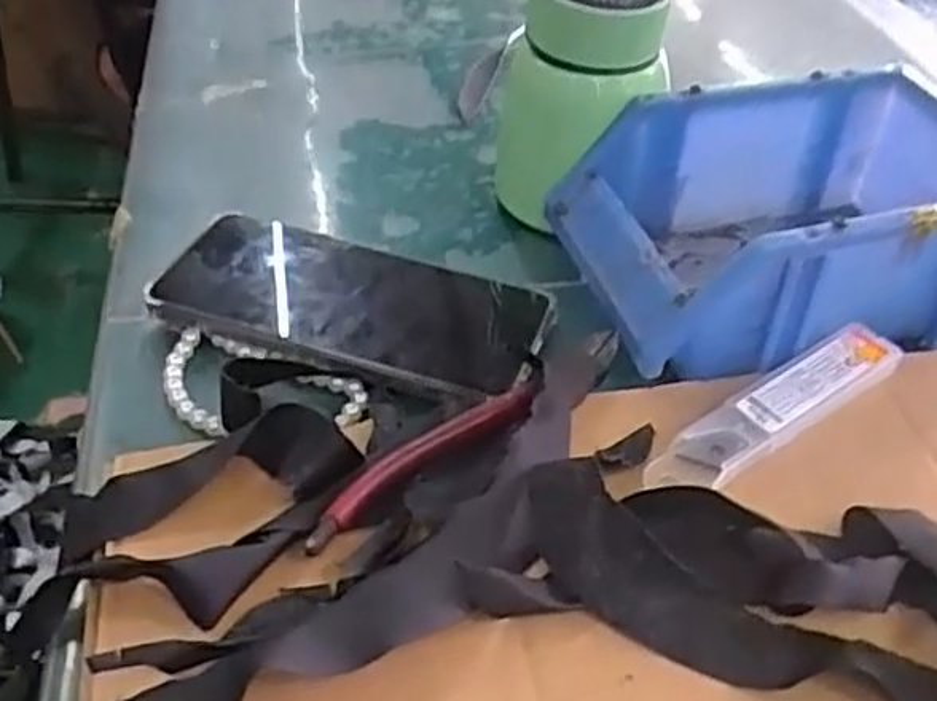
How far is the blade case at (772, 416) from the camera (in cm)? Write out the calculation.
Edges: (650, 488), (880, 336)
Real size parallel to the image plane ≈ 10.6 cm
Size in the image = sqrt((880 - 650)^2 + (488 - 336)^2) = 276 px
Focal length ≈ 980 px
Distance = focal length * real size / size in the image = 980 * 10.6 / 276 = 37.6 cm
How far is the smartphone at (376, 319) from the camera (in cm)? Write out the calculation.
Edges: (174, 261), (536, 354)
Real size parallel to the image plane ≈ 15.9 cm
Size in the image = sqrt((536 - 174)^2 + (354 - 261)^2) = 374 px
Distance = focal length * real size / size in the image = 980 * 15.9 / 374 = 41.7 cm
